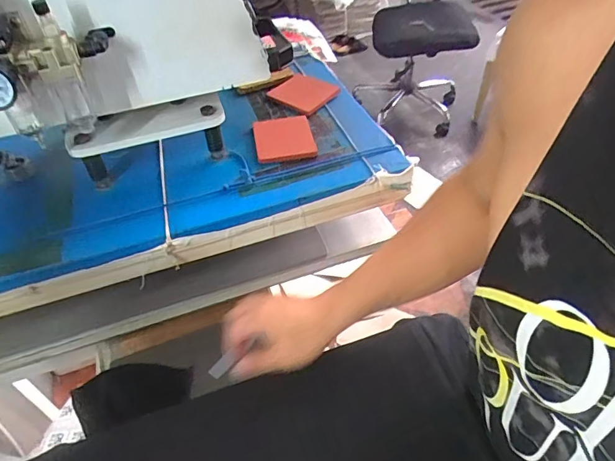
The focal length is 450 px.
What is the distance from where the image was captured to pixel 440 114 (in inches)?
103.10

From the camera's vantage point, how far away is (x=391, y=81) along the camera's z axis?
8.877ft

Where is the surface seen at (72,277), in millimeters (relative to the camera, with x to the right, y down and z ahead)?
(-260, 52, 501)

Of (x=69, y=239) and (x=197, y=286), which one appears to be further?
(x=197, y=286)

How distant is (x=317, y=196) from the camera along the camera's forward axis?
551 mm

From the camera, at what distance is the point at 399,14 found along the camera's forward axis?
8.013 ft

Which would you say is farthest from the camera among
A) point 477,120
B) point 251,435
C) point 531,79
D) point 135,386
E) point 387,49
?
point 477,120

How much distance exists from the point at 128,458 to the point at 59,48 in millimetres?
400

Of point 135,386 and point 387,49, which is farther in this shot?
point 387,49

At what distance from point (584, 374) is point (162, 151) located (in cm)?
50.2

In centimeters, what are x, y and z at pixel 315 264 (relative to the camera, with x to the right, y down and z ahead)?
(1.2, 4.9, 66.1)

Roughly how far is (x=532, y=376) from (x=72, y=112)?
492 mm

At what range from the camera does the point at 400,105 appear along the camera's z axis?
2618mm

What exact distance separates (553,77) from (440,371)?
350 mm

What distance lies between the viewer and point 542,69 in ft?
0.827

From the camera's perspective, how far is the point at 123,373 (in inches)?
23.99

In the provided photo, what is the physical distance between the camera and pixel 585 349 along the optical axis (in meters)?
0.235

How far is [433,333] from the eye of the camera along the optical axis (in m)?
0.538

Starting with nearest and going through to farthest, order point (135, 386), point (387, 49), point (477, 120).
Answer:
1. point (135, 386)
2. point (387, 49)
3. point (477, 120)

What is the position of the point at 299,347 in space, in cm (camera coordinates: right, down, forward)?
(-0.9, 12.4, 47.8)

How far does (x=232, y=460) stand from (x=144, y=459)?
0.087m

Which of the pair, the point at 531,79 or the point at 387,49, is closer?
the point at 531,79

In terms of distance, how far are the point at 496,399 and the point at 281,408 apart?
0.223 meters
